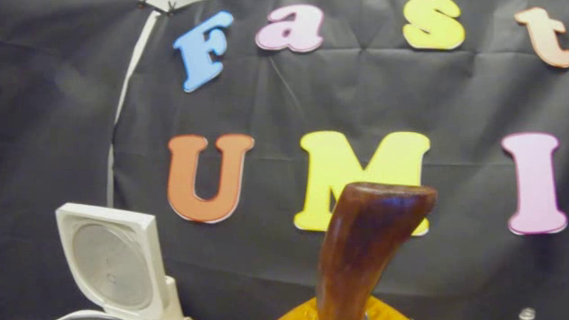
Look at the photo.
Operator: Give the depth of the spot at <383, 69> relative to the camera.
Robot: approximately 77.1 cm
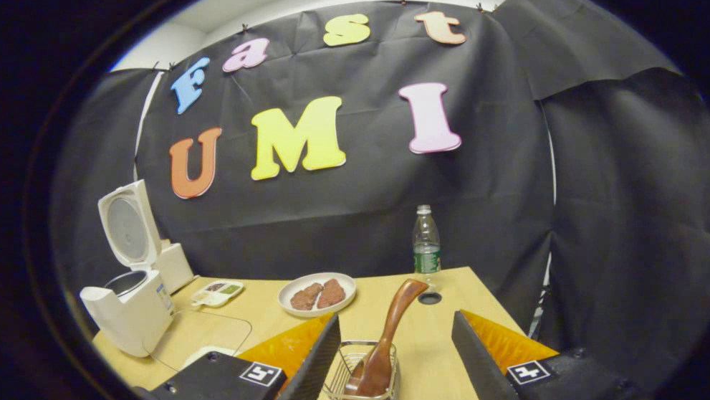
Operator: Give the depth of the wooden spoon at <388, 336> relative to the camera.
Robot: approximately 21.2 cm
